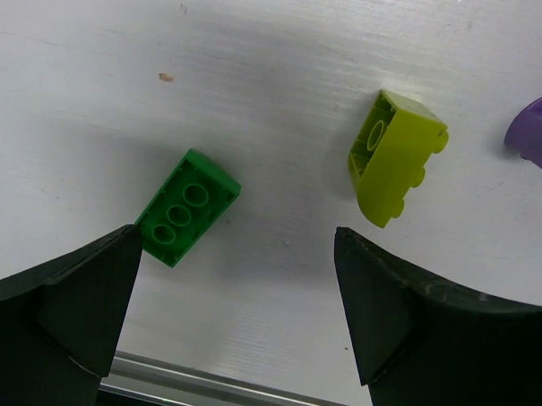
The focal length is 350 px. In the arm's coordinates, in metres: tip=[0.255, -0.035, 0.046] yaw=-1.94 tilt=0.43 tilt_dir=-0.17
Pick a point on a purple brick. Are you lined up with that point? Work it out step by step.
Purple brick: pixel (526, 131)
Going straight down, the gripper lands at: (245, 195)
Offset right in the picture ≈ 0.116 m
Offset up in the picture ≈ 0.042 m
Picture right, in the arm's axes = (cos(yaw), sin(yaw)) = (cos(-1.94), sin(-1.94)) = (-0.361, -0.933)
Picture up, in the arm's axes = (-sin(yaw), cos(yaw)) = (0.933, -0.361)
Move = offset right × picture right + offset up × picture up = 0.116 × (-0.361, -0.933) + 0.042 × (0.933, -0.361) = (-0.003, -0.123) m
Target = tip + move = (0.255, -0.035) + (-0.003, -0.123) = (0.252, -0.158) m
Length of the move = √((-0.003)² + (-0.123)²) = 0.123 m
Lined up (within 0.02 m)? 0.123 ≥ 0.02, so no
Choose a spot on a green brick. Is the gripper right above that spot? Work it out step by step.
Green brick: pixel (188, 207)
Going straight down, the gripper lands at: (245, 195)
Offset right in the picture ≈ -0.027 m
Offset up in the picture ≈ -0.004 m
Picture right, in the arm's axes = (cos(yaw), sin(yaw)) = (cos(-1.94), sin(-1.94)) = (-0.361, -0.933)
Picture up, in the arm's axes = (-sin(yaw), cos(yaw)) = (0.933, -0.361)
Move = offset right × picture right + offset up × picture up = -0.027 × (-0.361, -0.933) + (-0.004) × (0.933, -0.361) = (0.006, 0.027) m
Target = tip + move = (0.255, -0.035) + (0.006, 0.027) = (0.261, -0.008) m
Length of the move = √(0.006² + 0.027²) = 0.028 m
Lined up (within 0.02 m)? 0.028 ≥ 0.02, so no
